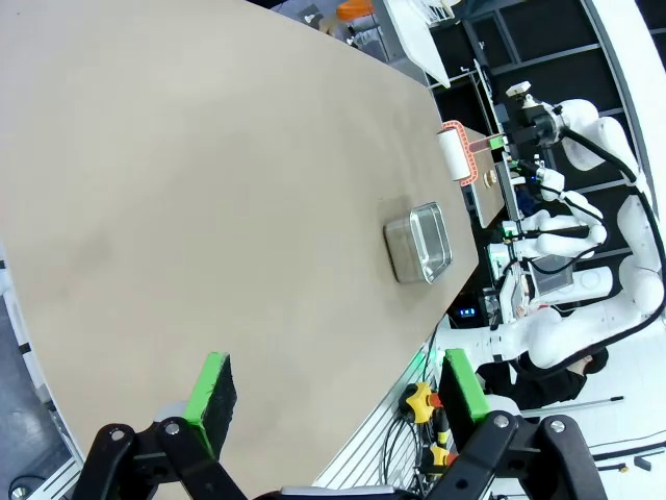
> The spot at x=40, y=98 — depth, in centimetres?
Its depth is about 21 cm.
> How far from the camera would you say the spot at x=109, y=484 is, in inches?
Somewhere near 3 in.
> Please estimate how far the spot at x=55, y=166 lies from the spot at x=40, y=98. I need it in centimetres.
About 6 cm apart.
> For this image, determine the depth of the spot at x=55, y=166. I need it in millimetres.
Looks like 216 mm.
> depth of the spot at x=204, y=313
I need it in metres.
Roughly 0.31 m from the viewpoint.
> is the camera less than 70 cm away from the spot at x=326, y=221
yes
